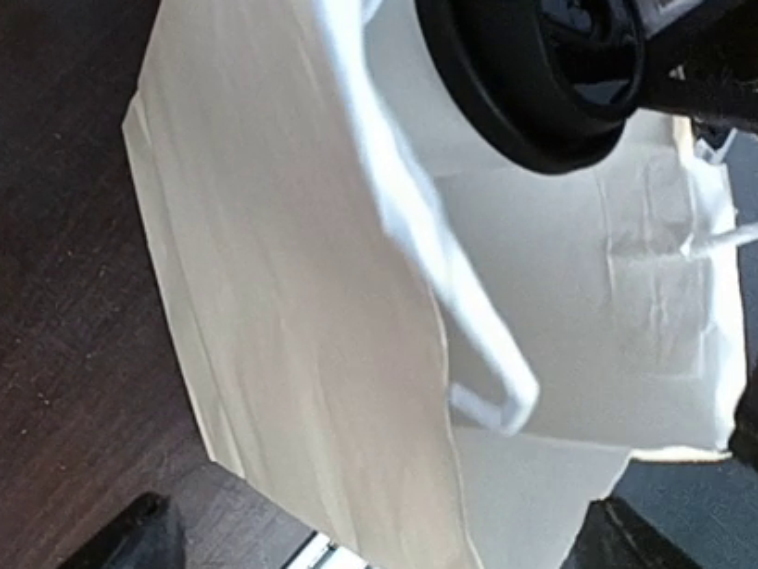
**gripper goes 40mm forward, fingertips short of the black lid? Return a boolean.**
true

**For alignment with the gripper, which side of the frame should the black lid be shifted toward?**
left

